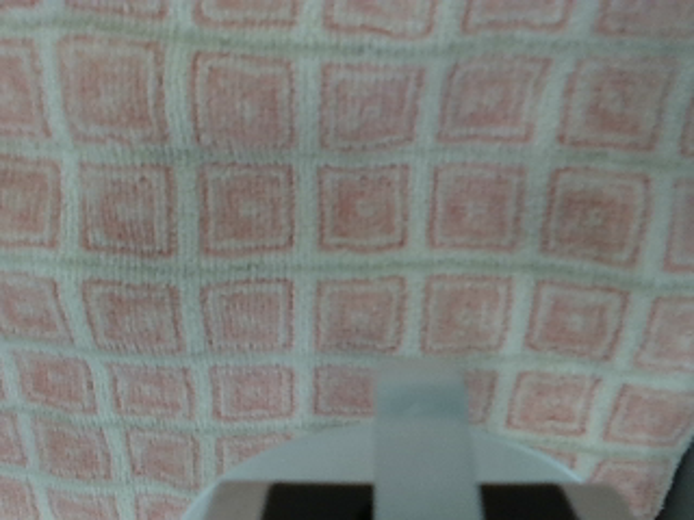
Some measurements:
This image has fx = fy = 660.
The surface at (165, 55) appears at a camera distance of 11.2 centimetres.
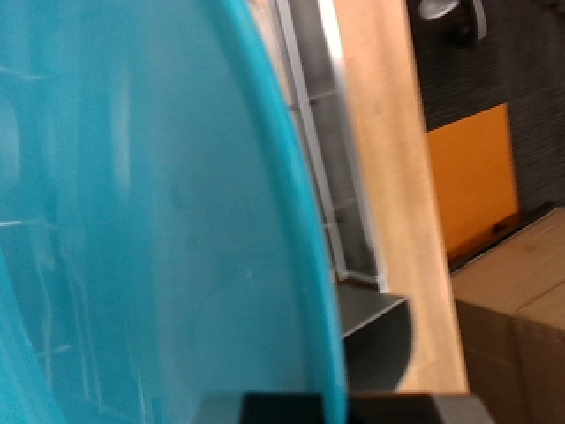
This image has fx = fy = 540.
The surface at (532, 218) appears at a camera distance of 159.5 centimetres.
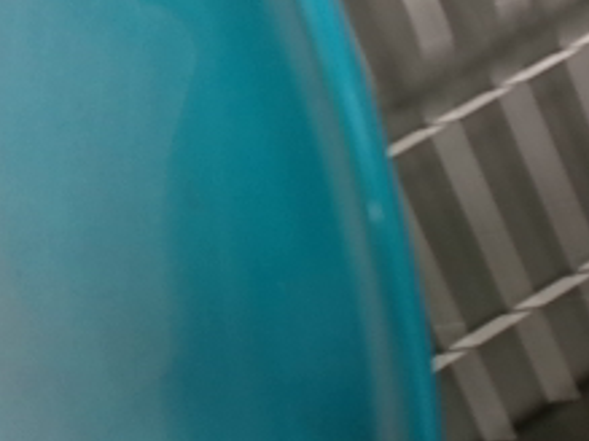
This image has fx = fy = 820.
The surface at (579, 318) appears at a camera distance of 33.8 centimetres.
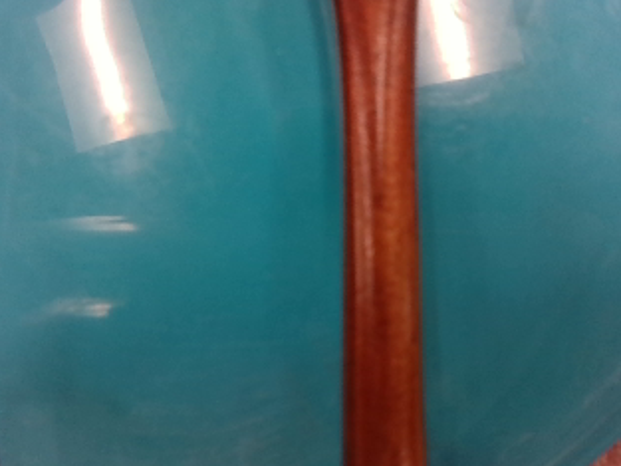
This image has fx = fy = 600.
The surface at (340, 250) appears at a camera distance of 7.6 centimetres.
